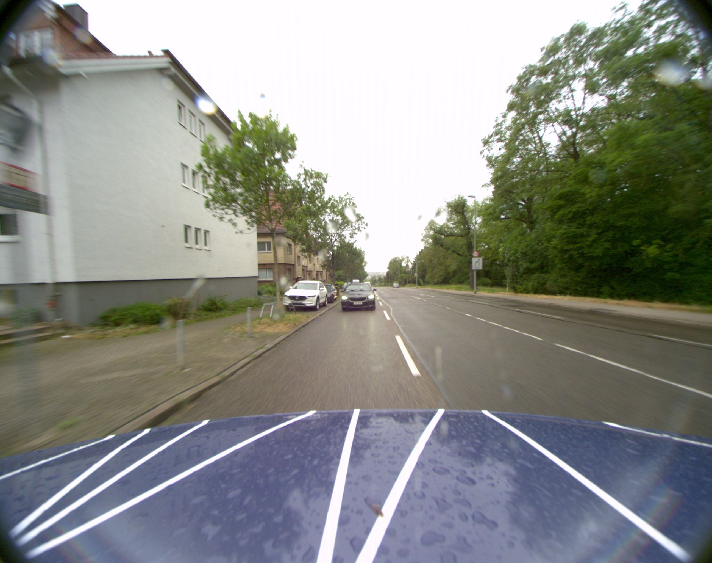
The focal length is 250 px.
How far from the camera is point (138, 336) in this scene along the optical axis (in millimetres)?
7311

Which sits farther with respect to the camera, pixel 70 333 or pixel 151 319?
pixel 151 319

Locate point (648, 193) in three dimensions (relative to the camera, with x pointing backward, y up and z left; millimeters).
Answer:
(-16585, 6028, -19303)

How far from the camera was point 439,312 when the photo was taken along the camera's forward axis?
12.4 m

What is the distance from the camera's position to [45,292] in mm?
6935

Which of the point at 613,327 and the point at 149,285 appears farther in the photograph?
the point at 149,285

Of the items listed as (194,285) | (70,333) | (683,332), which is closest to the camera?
(70,333)

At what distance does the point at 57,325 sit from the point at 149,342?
260cm

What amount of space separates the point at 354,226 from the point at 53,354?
1955 cm

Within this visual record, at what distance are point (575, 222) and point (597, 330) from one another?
38.2ft

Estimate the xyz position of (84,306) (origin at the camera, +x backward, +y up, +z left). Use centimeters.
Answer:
(-716, -65, 781)

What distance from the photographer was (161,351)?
6.10 m

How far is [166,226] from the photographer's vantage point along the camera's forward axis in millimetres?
10129

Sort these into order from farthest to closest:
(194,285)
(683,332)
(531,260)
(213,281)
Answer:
(531,260) → (213,281) → (194,285) → (683,332)

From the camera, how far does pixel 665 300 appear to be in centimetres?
1454

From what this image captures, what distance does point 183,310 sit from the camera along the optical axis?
953 cm

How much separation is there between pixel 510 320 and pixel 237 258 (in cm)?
1500

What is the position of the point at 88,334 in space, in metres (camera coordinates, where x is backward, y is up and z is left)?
(-7.10, -1.42, 7.64)

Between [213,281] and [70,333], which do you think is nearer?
[70,333]

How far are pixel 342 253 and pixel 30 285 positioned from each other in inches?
769

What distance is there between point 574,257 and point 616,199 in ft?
15.7

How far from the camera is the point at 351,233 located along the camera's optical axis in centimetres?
2311

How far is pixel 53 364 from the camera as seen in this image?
5.09 meters
